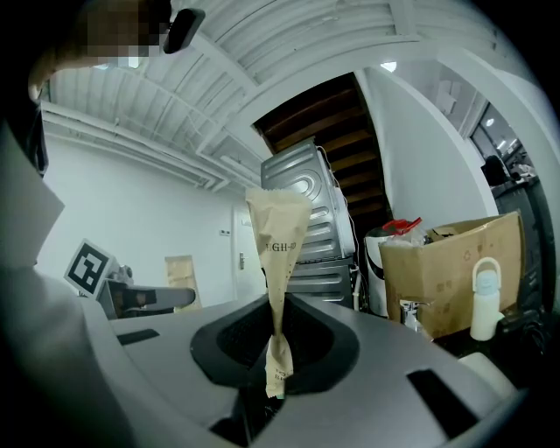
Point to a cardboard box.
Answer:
(446,271)

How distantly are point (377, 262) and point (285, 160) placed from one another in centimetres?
118.1

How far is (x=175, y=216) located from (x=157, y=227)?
29.8 cm

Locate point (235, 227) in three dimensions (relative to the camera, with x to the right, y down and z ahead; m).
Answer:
(-0.862, 0.012, 2.457)

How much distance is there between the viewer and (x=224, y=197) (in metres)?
2.363

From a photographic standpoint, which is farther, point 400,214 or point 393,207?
point 393,207

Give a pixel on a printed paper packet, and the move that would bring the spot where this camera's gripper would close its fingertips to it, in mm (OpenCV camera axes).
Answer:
(278,235), offset (6, -47, -19)

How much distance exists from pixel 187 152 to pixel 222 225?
4.324 feet

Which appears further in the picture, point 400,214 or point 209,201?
point 209,201

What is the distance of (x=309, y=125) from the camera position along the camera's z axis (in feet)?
4.401

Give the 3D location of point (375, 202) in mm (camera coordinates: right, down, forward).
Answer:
(1534, -387, 1854)

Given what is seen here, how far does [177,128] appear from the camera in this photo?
1213 mm

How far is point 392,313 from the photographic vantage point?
48.7 centimetres

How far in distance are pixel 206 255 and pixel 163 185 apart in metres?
1.235

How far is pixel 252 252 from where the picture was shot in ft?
8.775

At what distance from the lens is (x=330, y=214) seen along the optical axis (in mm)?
681

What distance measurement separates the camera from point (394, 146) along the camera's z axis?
1.065m

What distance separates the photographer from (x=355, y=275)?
0.620 m

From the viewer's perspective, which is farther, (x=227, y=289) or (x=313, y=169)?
(x=227, y=289)
